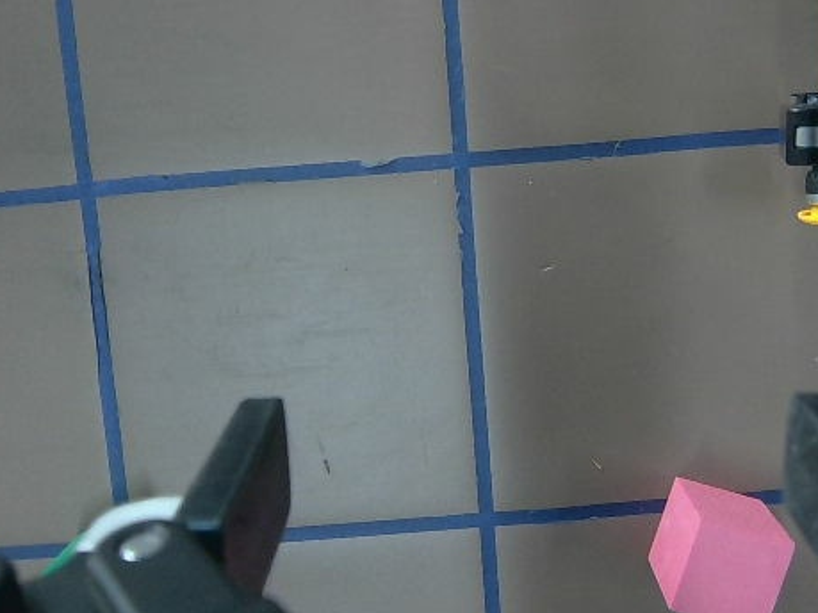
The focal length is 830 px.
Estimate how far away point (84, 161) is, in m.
0.525
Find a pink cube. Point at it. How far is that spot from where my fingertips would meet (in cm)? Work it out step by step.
Where the fingertips would meet: pixel (536, 413), depth ≈ 15.9 cm
Pink cube: pixel (720, 553), depth ≈ 48.2 cm
Ahead = object depth − fingertip depth = 48.2 − 15.9 = 32.3 cm
Right of the fingertips ≈ 13.0 cm
Down from the fingertips ≈ 15.9 cm
Total distance = √(ahead² + right² + down²) = √(32.3² + 13.0² + 15.9²) = 38.3 cm
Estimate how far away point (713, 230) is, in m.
0.531
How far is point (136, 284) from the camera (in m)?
0.534
